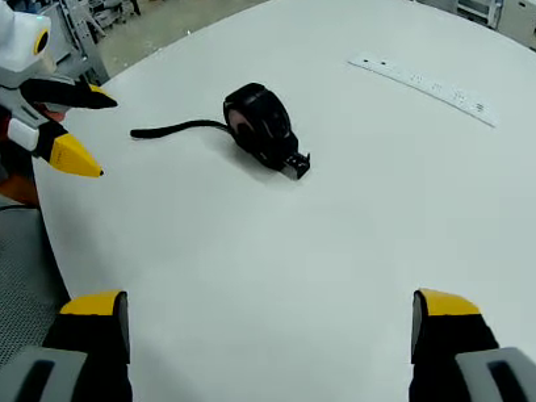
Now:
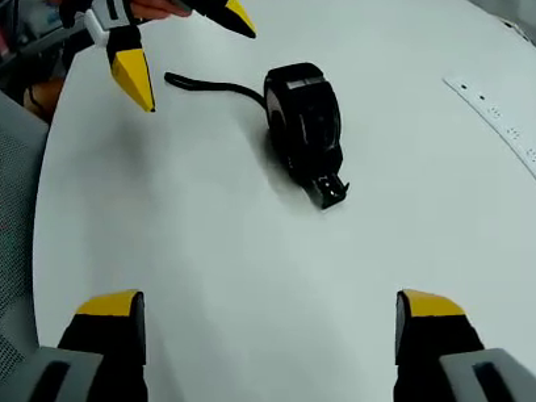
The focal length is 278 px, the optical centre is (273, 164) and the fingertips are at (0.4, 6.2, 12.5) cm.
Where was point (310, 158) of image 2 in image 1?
[277, 147]
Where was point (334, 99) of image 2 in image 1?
[278, 100]
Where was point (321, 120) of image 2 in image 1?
[276, 116]
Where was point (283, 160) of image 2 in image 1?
[257, 157]
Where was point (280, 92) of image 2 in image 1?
[242, 108]
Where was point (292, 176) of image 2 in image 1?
[267, 165]
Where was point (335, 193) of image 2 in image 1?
[302, 164]
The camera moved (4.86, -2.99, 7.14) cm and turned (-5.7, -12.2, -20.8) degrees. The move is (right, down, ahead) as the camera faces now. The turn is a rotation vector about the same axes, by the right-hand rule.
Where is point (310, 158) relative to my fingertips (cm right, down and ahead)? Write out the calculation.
In image 1: (277, 147)
Lens distortion: small
With the camera's turn undone = (277, 147) rotated by (5.7, 12.2, 20.8) degrees = (348, 132)
Parallax in x = 348 − 310 = 38 px
Pixels from centre = 348 − 273 = 75 px
Depth = (focal length × move right − pixels from centre × move ahead) / parallax = (278 × 4.86 − 75 × 7.14) / 38 = (1351.08 − 535.5) / 38 = 815.58 / 38 = 21.5 cm
Right of the camera = (x − centre x) × depth / focal length = (310 − 273) × 21.5 / 278 = 2.9 cm
Down from the camera = (y − centre y) × depth / focal length = (158 − 164) × 21.5 / 278 = -0.5 cm
From the fingertips = (right, down, depth) − fingertips = (2.9, -0.5, 21.5) − (0.4, 6.2, 12.5) = (2.5, -6.7, 9.0) cm
Between the fingers? no
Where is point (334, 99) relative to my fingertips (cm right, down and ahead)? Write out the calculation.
In image 1: (278, 100)
Lens distortion: small
With the camera's turn undone = (278, 100) rotated by (5.7, 12.2, 20.8) degrees = (368, 85)
Parallax in x = 368 − 334 = 34 px
Pixels from centre = 368 − 273 = 95 px
Depth = (focal length × move right − pixels from centre × move ahead) / parallax = (278 × 4.86 − 95 × 7.14) / 34 = (1351.08 − 678.3) / 34 = 672.78 / 34 = 19.8 cm
Right of the camera ≈ 4.5 cm
Down from the camera ≈ -4.8 cm
From the fingertips = (right, down, depth) − fingertips = (4.5, -4.8, 19.8) − (0.4, 6.2, 12.5) = (4.1, -11.0, 7.3) cm
Between the fingers? no
